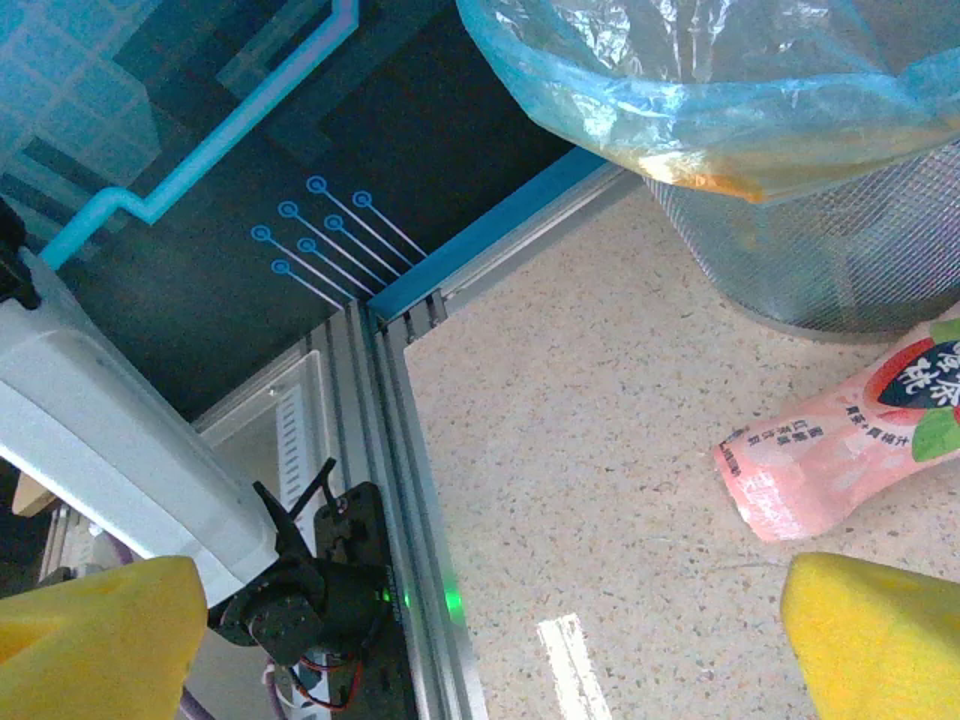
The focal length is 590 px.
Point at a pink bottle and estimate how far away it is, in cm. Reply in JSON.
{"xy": [833, 443], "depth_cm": 26.8}
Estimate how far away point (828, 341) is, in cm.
34.3
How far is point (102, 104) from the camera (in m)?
0.429
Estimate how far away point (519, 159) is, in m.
0.555
